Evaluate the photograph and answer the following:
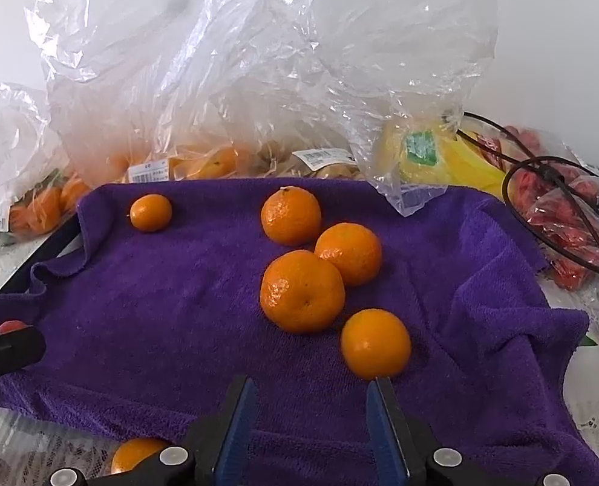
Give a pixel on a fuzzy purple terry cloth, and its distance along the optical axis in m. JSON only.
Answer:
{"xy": [195, 304], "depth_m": 0.224}

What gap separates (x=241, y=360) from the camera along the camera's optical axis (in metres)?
0.186

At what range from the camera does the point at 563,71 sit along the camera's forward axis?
0.986 feet

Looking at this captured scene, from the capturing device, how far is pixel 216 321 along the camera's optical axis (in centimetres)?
21.0

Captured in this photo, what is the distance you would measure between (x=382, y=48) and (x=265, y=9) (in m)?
0.073

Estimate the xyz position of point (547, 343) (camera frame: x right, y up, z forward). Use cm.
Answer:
(11.5, -4.3, 14.0)

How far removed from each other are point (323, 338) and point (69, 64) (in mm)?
195

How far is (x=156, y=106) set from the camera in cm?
27.2

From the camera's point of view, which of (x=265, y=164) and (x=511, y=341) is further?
(x=265, y=164)

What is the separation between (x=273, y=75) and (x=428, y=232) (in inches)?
6.16

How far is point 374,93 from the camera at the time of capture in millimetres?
171

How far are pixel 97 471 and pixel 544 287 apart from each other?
0.288 m

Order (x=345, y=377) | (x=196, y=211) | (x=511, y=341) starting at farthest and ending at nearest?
(x=196, y=211) > (x=345, y=377) > (x=511, y=341)

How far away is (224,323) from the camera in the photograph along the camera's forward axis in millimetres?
209

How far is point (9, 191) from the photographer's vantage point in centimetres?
29.4

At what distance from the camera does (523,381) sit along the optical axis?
12.9cm

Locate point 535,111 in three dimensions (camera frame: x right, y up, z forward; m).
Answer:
(0.256, 0.155, 0.336)

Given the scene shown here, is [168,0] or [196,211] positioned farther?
[196,211]
